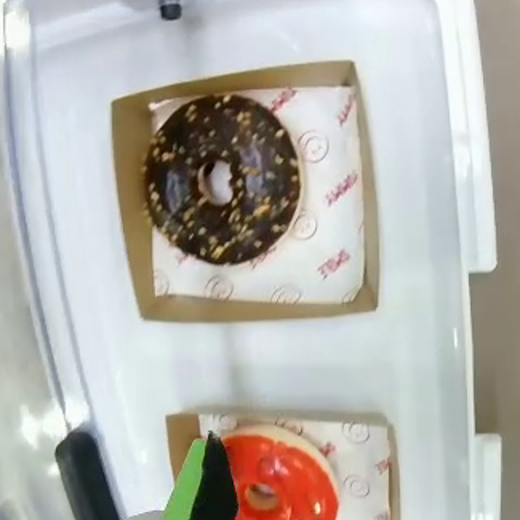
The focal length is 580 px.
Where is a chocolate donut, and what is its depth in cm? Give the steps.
Pixel: (221, 183)
Opposite edges: (222, 96), (222, 264)
Span in the image = 264 - 96 = 168 px
Physical span ~ 9.2 cm
Distance from the camera = focal length * physical span / span in the image = 580 * 9.2 / 168 = 31.8 cm
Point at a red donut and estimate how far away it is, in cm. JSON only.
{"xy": [280, 488], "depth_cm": 33.9}
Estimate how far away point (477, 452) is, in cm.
32.3
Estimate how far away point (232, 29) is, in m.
0.306
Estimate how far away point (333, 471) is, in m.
0.349
